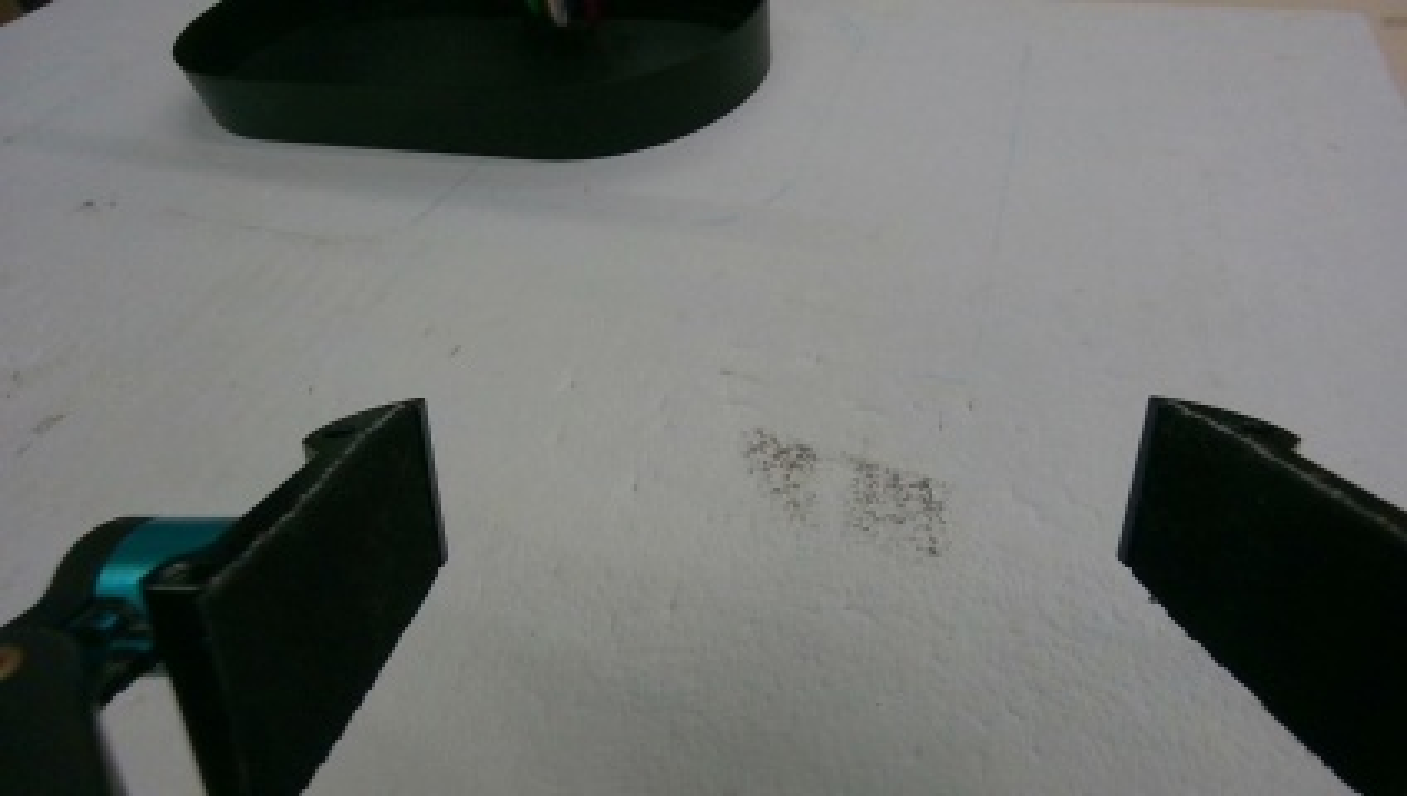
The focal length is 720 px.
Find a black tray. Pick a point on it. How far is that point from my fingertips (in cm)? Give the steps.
Where the fingertips would meet: pixel (759, 439), depth ≈ 11.2 cm
Black tray: pixel (277, 44), depth ≈ 40.4 cm
Forward = object depth − fingertip depth = 40.4 − 11.2 = 29.2 cm
Right of the fingertips ≈ -24.9 cm
Down from the fingertips ≈ -20.6 cm
Total distance = √(forward² + right² + down²) = √(29.2² + (-24.9)² + (-20.6)²) = 43.6 cm
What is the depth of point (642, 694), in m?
0.147
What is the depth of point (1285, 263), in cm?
20.7
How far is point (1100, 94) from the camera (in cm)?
27.5
